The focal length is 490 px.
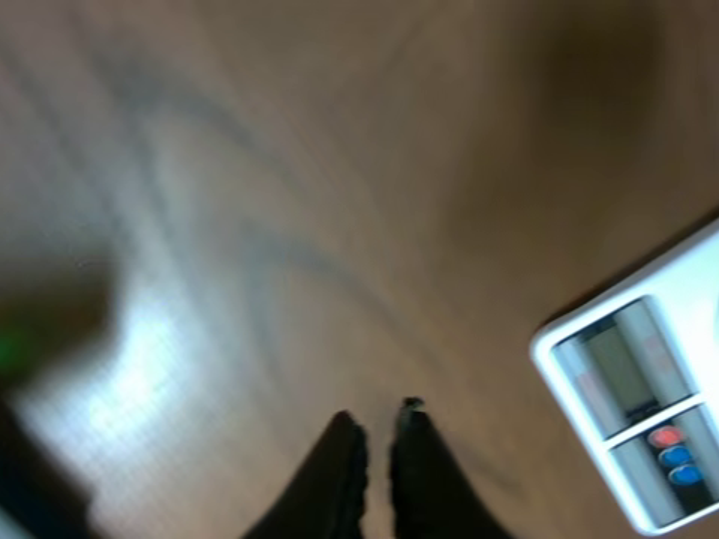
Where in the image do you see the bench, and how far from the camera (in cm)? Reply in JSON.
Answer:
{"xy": [274, 180], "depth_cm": 23.1}

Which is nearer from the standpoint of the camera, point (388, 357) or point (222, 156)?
point (222, 156)

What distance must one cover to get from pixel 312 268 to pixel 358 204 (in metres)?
0.039

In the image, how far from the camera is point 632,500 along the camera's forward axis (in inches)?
10.52

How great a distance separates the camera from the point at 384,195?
235 mm

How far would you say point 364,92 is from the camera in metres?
0.224

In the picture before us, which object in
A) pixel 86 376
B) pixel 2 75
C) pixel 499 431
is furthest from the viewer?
pixel 499 431

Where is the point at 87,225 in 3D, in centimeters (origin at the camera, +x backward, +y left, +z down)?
(-23.0, 12.6, -2.1)

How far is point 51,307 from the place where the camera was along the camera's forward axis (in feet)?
0.782

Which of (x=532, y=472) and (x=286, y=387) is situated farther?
(x=532, y=472)

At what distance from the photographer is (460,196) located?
0.780 feet

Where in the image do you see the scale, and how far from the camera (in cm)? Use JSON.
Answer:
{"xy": [647, 404], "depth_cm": 24.9}

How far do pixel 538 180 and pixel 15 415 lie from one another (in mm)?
287

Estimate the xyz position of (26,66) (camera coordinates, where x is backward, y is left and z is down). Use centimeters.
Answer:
(-21.4, 14.3, -8.8)

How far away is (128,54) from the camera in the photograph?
0.706 feet

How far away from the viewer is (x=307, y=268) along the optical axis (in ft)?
0.791

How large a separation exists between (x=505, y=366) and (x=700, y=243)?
11.4 centimetres

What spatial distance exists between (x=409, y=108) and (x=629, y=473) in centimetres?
23.0

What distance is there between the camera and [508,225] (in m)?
0.242
